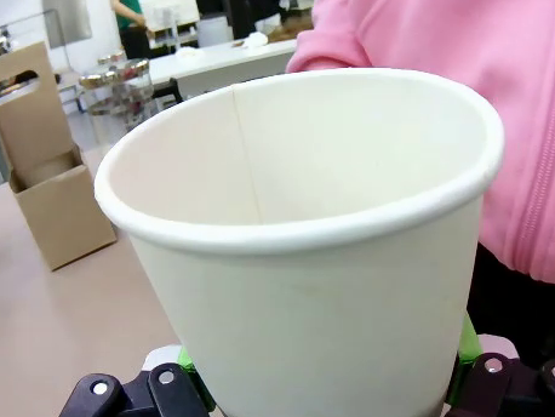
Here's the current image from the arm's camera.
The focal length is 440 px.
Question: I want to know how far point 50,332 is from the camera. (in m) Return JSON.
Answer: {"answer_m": 0.339}

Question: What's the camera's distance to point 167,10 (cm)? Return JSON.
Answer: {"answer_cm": 458.1}

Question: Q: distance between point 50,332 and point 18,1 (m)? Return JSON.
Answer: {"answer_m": 6.352}

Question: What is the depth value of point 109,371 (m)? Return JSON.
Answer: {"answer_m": 0.293}

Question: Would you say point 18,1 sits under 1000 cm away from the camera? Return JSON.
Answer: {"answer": true}

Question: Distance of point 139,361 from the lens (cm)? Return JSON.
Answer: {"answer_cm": 29.9}

